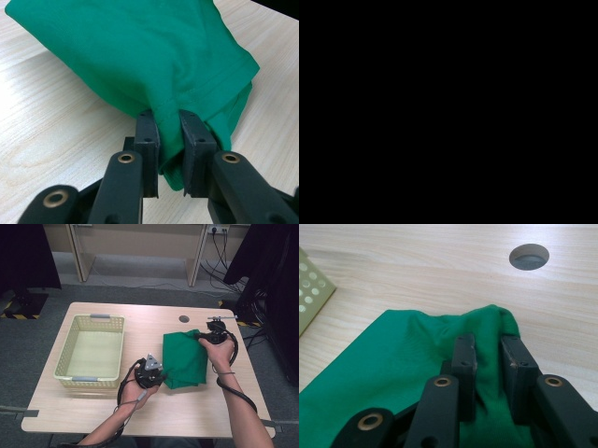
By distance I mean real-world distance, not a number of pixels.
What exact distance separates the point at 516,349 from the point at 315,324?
311 mm

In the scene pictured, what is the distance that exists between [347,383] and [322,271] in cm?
30.4

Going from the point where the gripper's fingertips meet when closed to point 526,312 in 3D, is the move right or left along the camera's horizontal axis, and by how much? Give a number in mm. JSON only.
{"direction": "right", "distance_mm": 67}

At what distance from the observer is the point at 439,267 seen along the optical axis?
29.3 centimetres

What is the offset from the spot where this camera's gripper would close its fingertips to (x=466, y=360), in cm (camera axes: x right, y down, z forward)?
(-1.2, 0.3, -3.3)

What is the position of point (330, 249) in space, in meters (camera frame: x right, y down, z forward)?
(-0.221, -0.163, 0.402)

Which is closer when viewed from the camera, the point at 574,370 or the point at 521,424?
the point at 521,424

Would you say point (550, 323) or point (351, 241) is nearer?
point (550, 323)

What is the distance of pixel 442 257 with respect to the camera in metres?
0.30

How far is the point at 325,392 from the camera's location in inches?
5.58

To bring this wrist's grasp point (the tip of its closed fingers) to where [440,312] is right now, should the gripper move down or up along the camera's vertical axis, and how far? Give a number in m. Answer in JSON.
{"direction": "up", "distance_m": 0.036}

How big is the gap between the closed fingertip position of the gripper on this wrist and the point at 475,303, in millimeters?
139

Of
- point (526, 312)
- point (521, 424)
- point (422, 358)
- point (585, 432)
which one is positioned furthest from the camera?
point (526, 312)

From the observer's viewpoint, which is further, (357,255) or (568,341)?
(357,255)

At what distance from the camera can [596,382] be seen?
0.16 metres

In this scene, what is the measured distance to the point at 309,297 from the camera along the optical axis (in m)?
0.30

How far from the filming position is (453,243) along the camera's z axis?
0.31m

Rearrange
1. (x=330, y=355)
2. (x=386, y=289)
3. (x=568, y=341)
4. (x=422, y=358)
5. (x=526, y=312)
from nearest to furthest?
(x=422, y=358)
(x=568, y=341)
(x=526, y=312)
(x=330, y=355)
(x=386, y=289)

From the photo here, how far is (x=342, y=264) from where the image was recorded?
1.196 feet

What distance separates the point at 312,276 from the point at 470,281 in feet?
0.71

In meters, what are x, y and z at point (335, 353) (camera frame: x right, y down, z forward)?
(-0.141, 0.022, 0.268)

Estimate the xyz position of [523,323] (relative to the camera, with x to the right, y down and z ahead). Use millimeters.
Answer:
(81, -14, 212)

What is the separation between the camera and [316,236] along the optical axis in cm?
44.4

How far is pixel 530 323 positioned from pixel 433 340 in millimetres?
111

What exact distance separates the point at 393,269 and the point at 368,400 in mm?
234

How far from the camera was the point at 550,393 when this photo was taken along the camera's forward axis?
6.1 centimetres

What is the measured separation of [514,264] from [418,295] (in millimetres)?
134
